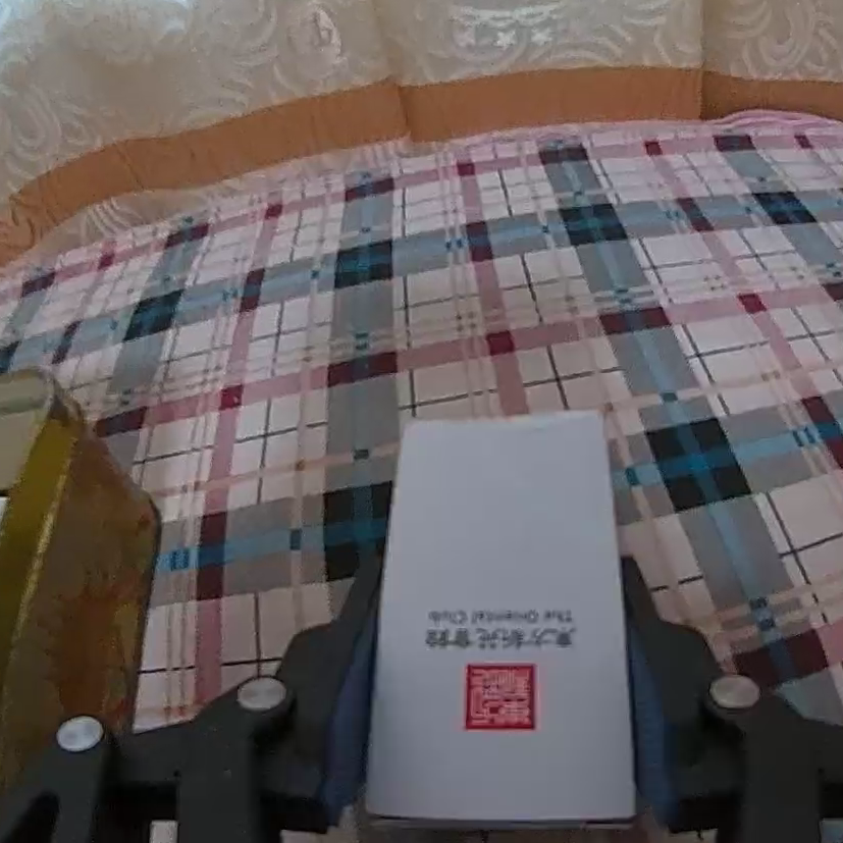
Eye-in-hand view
Which lies at the greater depth: the open gold tin at 45,596 or the plaid bedcover at 821,331?
Options: the plaid bedcover | the open gold tin
Answer: the plaid bedcover
how wide would u say the white box at 501,619 is
Options: 1.6 in | 2.5 in | 4.0 in
Answer: 1.6 in
